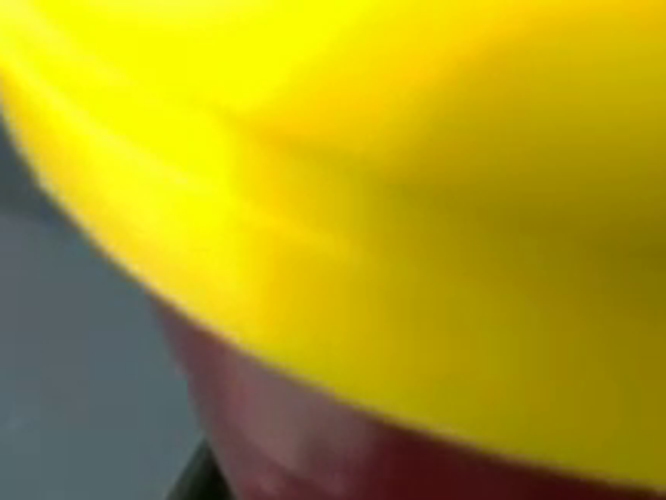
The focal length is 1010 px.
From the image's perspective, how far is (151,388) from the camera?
28.1 cm

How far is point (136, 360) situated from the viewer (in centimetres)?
28.7

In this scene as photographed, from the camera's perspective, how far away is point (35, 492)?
0.856ft

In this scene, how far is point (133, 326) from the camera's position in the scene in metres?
0.295

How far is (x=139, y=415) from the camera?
0.275 m
